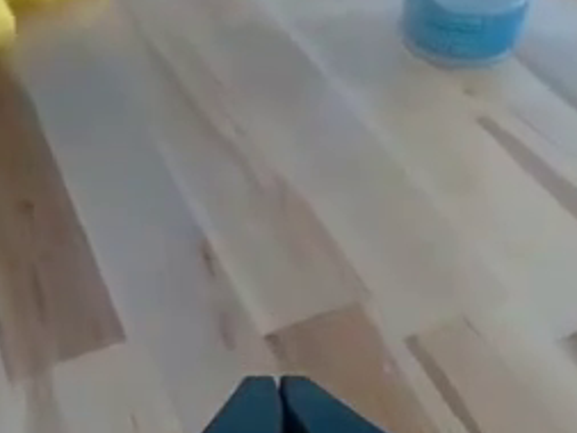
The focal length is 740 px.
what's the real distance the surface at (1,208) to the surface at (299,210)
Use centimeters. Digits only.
12.6
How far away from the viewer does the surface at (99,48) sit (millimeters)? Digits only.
389
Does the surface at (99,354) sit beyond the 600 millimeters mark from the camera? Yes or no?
no
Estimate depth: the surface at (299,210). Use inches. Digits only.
12.0
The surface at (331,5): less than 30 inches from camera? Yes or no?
yes
